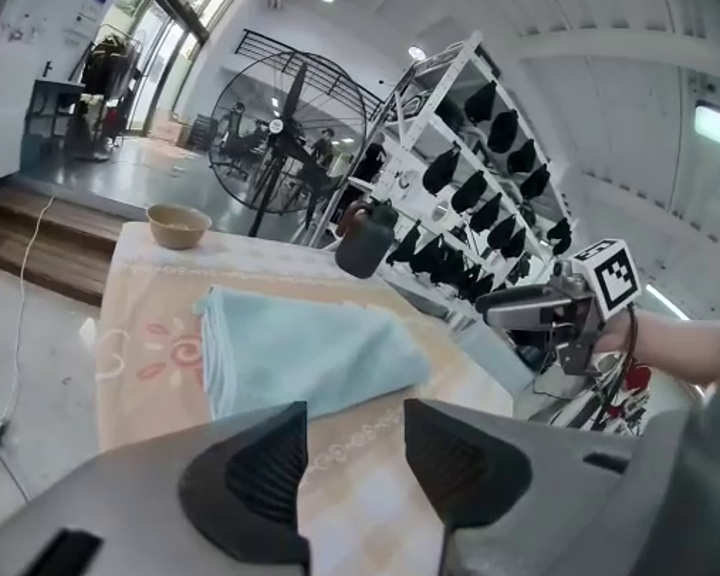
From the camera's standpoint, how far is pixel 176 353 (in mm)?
179

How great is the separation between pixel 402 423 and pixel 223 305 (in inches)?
10.75

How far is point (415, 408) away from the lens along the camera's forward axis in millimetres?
87

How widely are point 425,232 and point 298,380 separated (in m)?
1.130

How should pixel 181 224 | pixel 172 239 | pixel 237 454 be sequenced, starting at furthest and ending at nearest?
pixel 181 224
pixel 172 239
pixel 237 454

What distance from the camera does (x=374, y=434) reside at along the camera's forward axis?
0.223 metres

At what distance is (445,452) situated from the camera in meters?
0.063

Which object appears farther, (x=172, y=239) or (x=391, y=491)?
(x=172, y=239)

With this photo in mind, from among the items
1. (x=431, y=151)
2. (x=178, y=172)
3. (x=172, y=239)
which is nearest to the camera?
(x=172, y=239)

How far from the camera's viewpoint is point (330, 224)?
154.4cm

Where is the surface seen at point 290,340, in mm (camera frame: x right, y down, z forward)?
(-84, 64, 249)

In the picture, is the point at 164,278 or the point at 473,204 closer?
the point at 164,278

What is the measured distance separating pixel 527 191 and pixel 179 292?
71.53 inches

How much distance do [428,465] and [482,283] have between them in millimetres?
1707

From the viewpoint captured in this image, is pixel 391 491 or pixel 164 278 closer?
pixel 391 491

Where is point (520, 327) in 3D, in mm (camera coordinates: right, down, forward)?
(186, 45, 214)

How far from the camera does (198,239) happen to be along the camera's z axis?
33.0cm

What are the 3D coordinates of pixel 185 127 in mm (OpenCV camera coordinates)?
(-3682, -3470, 3182)

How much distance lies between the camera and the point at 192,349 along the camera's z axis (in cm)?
19.5

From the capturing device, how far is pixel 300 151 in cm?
90.0

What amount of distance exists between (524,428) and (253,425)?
0.284ft

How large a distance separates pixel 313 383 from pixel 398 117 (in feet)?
4.389

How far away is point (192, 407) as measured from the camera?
0.485 ft
